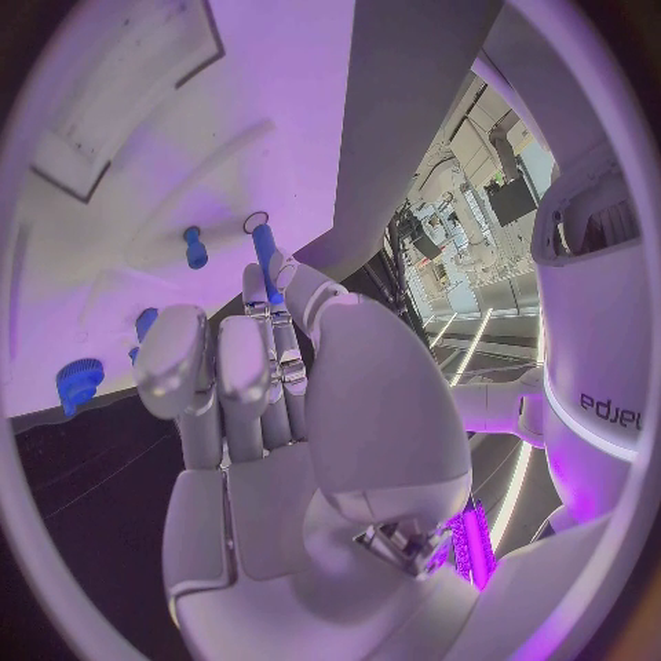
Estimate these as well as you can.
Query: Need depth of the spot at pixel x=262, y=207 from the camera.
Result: The spot at pixel x=262, y=207 is at a depth of 129 mm.
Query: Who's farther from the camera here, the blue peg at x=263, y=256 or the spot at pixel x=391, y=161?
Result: Between the spot at pixel x=391, y=161 and the blue peg at x=263, y=256, the one that lies farther from the camera is the spot at pixel x=391, y=161.
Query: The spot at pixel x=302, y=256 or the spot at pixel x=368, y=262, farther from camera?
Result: Measured from the camera, the farther of the spot at pixel x=302, y=256 and the spot at pixel x=368, y=262 is the spot at pixel x=368, y=262.
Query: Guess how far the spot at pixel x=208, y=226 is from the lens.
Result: Looking through the camera, the spot at pixel x=208, y=226 is about 107 mm away.
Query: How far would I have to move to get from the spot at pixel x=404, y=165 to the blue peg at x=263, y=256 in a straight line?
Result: Taking depth into account, the spot at pixel x=404, y=165 and the blue peg at x=263, y=256 are 205 mm apart.
